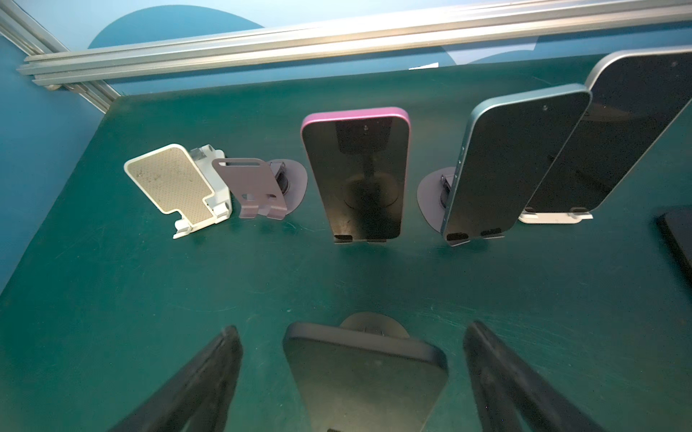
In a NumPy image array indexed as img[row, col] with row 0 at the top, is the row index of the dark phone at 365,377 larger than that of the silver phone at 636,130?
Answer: yes
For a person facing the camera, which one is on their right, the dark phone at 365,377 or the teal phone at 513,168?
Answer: the dark phone
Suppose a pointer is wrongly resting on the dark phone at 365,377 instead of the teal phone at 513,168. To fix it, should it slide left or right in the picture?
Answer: right
